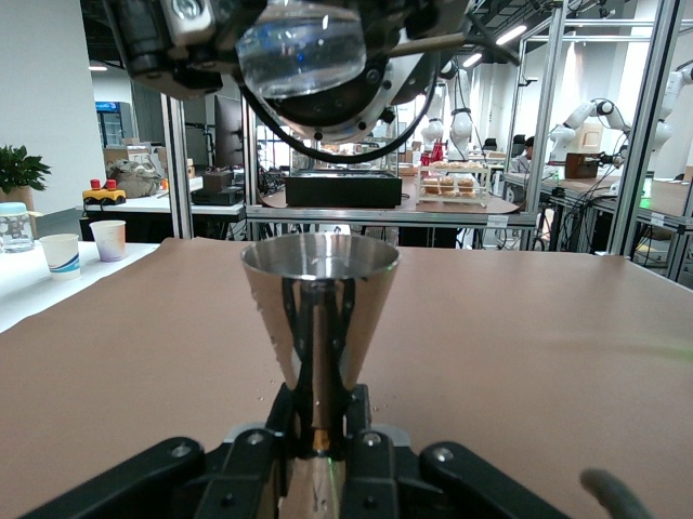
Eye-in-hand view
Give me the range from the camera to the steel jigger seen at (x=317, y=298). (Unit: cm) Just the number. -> 10
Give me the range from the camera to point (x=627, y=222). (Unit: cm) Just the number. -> 106
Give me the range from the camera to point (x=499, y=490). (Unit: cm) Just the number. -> 10
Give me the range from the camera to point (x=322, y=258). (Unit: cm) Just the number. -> 14
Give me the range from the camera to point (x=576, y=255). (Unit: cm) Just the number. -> 109
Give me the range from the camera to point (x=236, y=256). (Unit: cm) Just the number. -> 101
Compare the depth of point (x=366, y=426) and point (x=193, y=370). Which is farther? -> point (x=193, y=370)
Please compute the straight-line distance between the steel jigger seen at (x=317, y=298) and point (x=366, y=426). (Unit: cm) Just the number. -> 5
